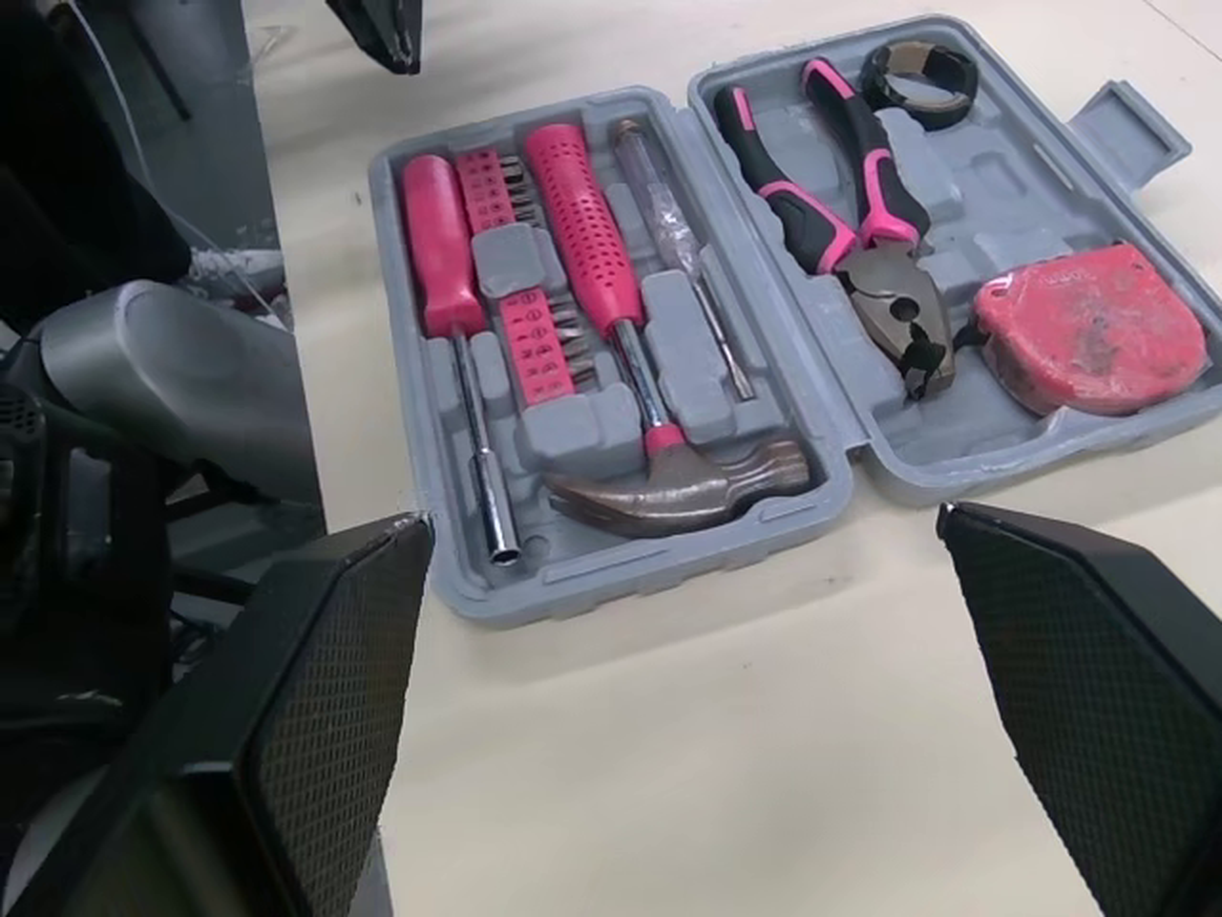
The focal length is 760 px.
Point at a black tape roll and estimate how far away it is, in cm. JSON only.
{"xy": [951, 71], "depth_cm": 30.0}
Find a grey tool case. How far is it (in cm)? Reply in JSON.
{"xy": [1016, 186], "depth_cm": 26.8}
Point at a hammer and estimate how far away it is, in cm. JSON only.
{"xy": [690, 491], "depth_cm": 21.4}
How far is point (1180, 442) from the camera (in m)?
0.224
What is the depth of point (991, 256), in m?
0.249
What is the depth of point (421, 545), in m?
0.099
